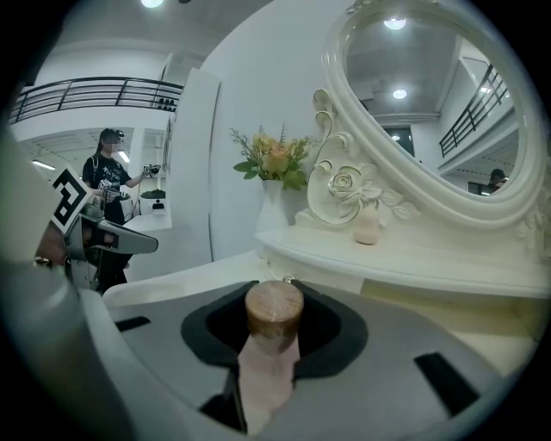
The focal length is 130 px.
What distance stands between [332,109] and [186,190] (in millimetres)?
818

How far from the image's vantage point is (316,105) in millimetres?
240

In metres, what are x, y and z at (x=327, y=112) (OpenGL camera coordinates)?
(0.110, 0.224, -0.217)

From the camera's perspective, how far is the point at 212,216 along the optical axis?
78.6 cm

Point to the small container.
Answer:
[272, 344]

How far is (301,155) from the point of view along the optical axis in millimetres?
272

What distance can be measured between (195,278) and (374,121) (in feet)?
1.457

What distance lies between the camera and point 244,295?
0.081 meters

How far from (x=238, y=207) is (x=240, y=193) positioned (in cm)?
6.2

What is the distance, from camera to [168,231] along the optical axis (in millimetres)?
640

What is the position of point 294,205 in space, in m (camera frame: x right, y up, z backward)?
(0.049, 0.036, -0.337)

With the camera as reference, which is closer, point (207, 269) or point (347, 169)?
point (347, 169)

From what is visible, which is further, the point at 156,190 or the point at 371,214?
the point at 156,190

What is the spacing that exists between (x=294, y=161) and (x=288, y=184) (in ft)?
0.206

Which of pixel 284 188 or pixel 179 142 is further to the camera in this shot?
pixel 179 142

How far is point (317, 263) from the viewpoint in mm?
143

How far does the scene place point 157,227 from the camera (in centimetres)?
62.5

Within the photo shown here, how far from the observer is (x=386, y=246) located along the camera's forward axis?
15.5cm
